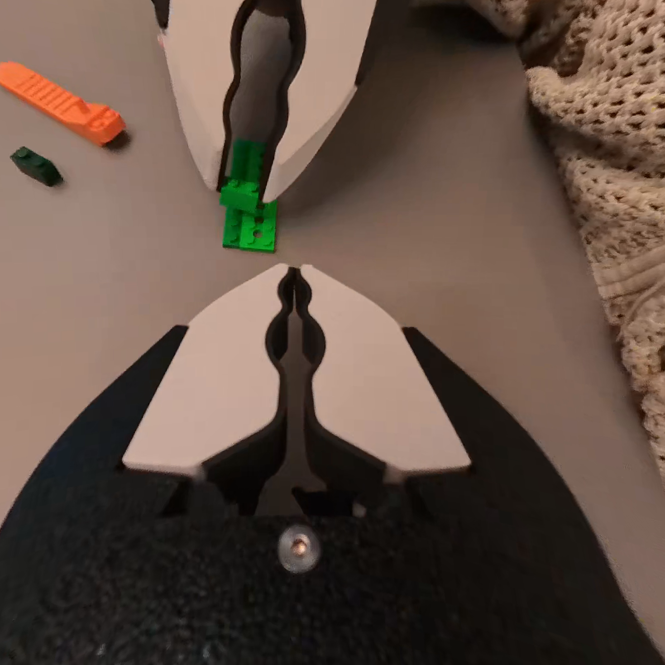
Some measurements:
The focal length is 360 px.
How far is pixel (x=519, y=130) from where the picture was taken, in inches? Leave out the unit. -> 9.3
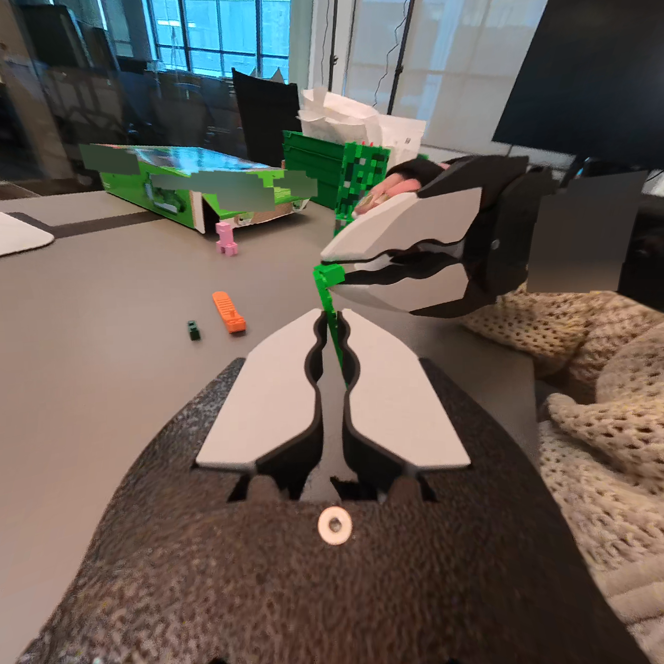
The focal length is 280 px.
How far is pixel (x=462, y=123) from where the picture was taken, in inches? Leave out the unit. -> 128.0
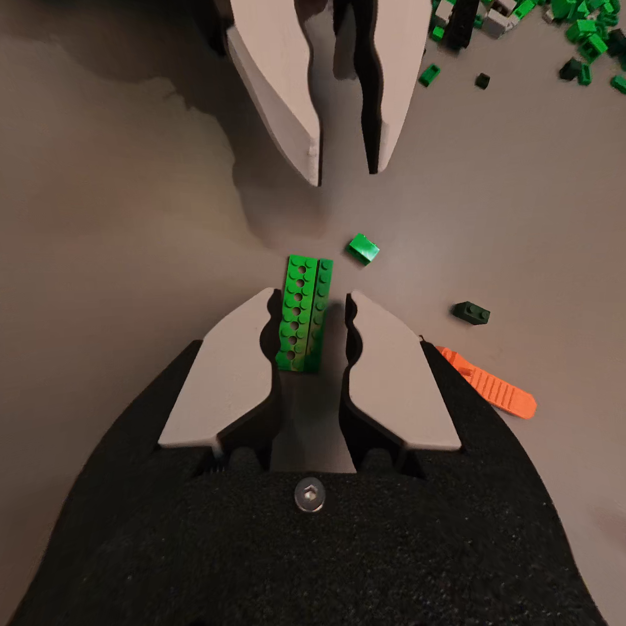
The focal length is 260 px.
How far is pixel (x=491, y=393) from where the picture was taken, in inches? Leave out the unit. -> 6.0
